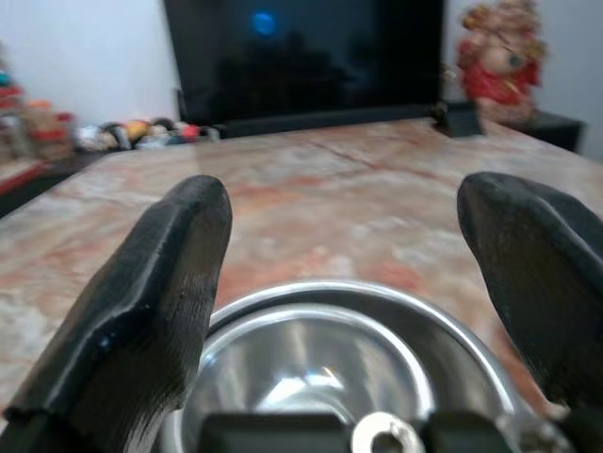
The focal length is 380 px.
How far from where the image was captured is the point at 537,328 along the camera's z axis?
7.1 cm

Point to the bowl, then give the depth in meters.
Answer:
(330, 350), 0.201 meters

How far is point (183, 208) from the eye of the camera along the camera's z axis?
2.87 inches

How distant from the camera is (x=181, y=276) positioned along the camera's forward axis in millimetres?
64

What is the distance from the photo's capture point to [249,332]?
0.209 metres

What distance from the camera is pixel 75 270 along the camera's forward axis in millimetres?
389

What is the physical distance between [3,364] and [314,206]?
1.137 feet

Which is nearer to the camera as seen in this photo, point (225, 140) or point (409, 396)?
point (409, 396)

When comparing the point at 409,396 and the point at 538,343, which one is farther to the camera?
the point at 409,396

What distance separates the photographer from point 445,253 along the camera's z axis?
370 millimetres

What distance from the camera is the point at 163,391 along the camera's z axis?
6.5 cm

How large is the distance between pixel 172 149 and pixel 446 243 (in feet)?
2.246

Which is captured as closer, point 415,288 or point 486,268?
point 486,268

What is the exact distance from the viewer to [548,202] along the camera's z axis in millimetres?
70

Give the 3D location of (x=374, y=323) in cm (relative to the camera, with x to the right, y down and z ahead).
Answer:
(4.0, 5.5, 20.6)

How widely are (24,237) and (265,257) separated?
32.0 centimetres

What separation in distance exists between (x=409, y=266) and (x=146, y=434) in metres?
0.315

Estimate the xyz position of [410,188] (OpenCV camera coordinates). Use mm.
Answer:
(156, -48, 538)
